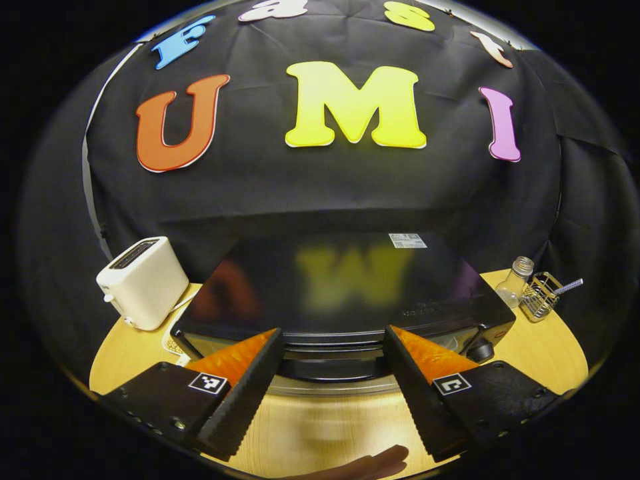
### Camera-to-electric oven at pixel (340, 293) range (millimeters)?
around 180 millimeters

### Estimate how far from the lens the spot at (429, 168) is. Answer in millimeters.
around 419 millimeters

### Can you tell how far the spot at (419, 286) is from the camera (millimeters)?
around 178 millimeters

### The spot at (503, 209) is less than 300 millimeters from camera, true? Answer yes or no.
no

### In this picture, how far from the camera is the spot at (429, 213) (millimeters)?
around 465 millimeters

